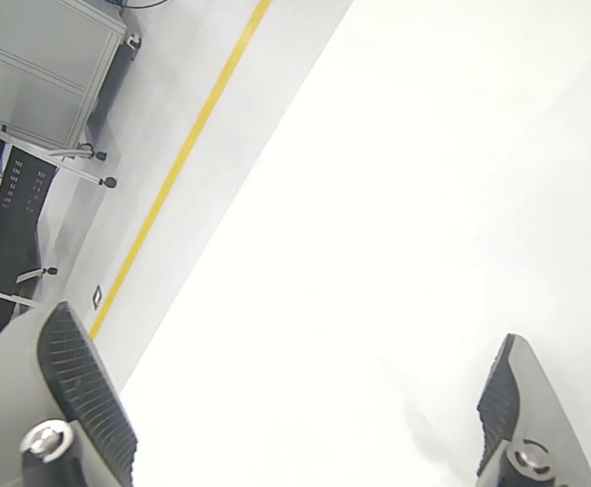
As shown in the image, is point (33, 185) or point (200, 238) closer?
point (200, 238)

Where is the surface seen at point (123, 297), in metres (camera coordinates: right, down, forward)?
(-0.952, 0.295, 2.278)

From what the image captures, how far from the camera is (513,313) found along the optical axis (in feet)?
0.650

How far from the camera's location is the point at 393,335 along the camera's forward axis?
241 millimetres

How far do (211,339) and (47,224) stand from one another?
3.932m

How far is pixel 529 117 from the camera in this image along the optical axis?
22.1cm

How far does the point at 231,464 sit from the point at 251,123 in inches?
61.21

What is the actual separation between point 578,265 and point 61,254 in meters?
3.617

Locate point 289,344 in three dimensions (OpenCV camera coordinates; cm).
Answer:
(-0.4, 7.3, 29.8)

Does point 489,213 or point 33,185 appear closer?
point 489,213

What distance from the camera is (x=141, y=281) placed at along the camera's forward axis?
2.147 meters

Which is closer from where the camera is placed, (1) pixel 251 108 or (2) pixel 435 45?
(2) pixel 435 45

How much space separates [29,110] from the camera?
2.835m

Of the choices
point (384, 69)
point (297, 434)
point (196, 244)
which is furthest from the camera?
point (196, 244)

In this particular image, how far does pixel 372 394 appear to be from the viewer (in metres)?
0.240

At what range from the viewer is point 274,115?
1.619 metres

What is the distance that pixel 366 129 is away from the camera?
0.298 metres

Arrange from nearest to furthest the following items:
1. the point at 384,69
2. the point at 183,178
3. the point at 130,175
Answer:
1. the point at 384,69
2. the point at 183,178
3. the point at 130,175

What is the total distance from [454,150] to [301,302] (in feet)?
0.458

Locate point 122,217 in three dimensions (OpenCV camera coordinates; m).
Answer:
(-1.010, -0.151, 2.484)

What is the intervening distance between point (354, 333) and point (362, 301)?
0.069 ft

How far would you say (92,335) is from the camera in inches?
97.86

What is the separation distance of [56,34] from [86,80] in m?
0.300
